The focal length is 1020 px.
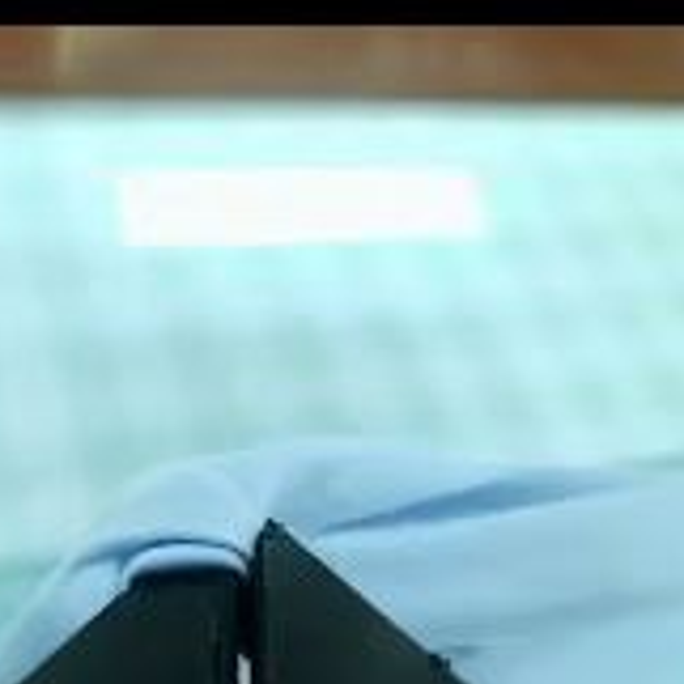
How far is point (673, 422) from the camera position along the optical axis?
797mm

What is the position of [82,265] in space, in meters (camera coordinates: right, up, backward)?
(-0.169, 0.050, -0.661)

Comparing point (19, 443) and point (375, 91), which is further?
point (375, 91)

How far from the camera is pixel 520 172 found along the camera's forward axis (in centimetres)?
86.1

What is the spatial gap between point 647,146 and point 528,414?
32.8 cm

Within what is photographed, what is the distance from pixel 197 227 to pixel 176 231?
1.7cm

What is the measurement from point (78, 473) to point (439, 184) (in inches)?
15.09

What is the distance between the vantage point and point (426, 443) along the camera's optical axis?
2.292 ft

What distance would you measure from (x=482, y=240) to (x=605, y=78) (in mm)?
260

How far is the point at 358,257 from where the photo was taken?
75.4 cm

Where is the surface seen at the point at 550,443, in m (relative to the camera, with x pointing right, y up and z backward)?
(0.148, -0.073, -0.741)

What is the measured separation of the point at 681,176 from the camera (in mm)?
940

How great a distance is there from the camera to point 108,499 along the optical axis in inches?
23.00

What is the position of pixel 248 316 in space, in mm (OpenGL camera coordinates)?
(-63, 17, -692)

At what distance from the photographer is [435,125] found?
0.850 m

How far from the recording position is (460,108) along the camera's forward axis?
872mm

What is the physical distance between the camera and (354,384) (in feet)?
2.293

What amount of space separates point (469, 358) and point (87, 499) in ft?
0.990

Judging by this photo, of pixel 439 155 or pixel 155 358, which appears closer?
pixel 155 358

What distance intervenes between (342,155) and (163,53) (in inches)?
6.10

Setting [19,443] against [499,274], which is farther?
[499,274]
